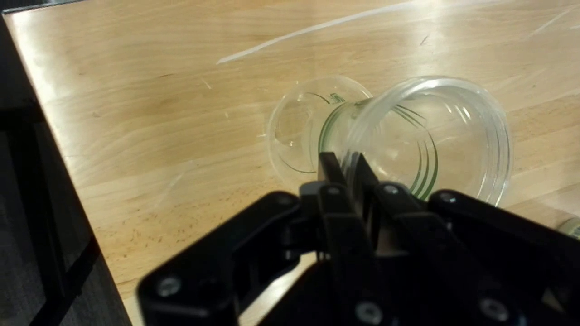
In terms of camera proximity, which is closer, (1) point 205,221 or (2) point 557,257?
(2) point 557,257

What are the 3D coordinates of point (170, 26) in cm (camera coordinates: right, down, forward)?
(-11.2, -12.9, 31.0)

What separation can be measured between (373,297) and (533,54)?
0.466 metres

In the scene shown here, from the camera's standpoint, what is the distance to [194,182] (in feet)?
1.133

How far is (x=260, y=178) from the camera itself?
361 mm

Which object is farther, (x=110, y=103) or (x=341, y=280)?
(x=110, y=103)

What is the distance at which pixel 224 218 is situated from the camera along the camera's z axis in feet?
1.187

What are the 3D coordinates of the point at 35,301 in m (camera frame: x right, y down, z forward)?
(-0.900, 0.484, 1.173)

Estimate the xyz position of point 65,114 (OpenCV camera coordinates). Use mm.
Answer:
(-207, -46, 306)

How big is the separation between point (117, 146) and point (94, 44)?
0.306 ft

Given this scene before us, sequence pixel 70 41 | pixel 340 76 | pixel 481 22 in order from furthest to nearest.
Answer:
pixel 481 22, pixel 340 76, pixel 70 41

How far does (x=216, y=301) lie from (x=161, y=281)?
0.015 meters

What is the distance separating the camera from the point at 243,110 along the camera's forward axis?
34.1cm

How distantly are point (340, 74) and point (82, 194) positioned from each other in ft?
0.940

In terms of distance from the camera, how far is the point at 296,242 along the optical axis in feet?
0.403

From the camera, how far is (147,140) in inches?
12.84

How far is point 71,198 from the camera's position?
3.553ft

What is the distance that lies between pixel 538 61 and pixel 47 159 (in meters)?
1.227

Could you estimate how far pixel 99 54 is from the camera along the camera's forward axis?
0.302m

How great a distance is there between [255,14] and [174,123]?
133mm

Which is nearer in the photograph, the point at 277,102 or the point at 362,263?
the point at 362,263

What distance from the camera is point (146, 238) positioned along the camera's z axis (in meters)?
0.347

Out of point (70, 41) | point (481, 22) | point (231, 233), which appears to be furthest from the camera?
point (481, 22)
